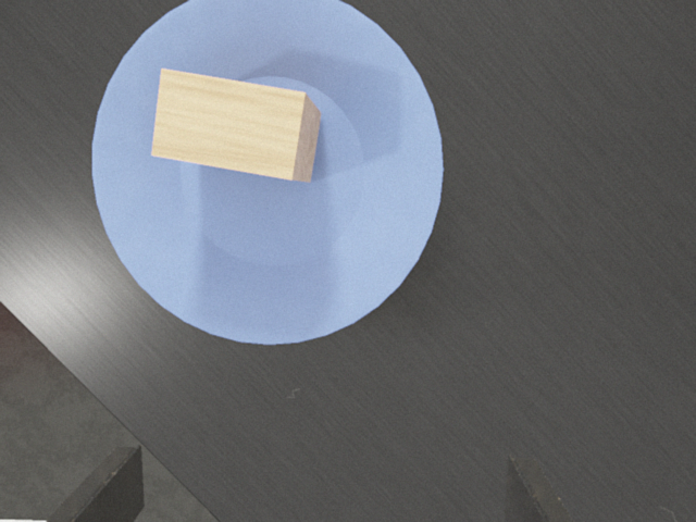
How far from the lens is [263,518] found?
0.27 meters

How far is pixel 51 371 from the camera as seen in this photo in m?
0.94

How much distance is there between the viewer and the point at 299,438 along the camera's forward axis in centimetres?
26.5

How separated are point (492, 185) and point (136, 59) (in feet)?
0.56

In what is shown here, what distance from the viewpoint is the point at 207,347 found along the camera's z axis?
0.26 meters

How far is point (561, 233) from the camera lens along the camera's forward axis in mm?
242

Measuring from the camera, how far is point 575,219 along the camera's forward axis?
24.0 cm

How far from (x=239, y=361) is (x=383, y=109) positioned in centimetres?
14.4

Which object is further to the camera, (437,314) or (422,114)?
(437,314)

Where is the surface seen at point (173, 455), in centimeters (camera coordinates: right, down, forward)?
(-9.4, 10.4, 27.2)

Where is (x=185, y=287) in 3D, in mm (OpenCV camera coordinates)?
(-78, 13, 243)

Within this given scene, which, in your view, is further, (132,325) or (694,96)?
(132,325)

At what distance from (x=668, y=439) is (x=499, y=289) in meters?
0.11

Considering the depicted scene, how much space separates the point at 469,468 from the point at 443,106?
0.18 metres

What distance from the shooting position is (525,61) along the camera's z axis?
233mm

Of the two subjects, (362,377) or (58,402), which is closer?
(362,377)

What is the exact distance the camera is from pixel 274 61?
23.4cm
